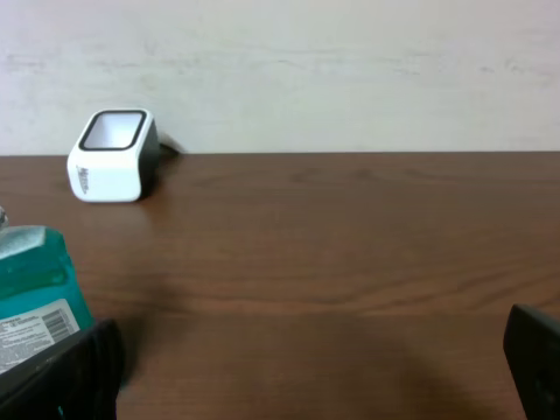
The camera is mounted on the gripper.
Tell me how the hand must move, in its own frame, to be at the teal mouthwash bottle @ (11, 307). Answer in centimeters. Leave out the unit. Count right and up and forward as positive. -14.7, -5.2, 7.7
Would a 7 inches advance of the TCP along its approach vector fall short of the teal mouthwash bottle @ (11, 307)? No.
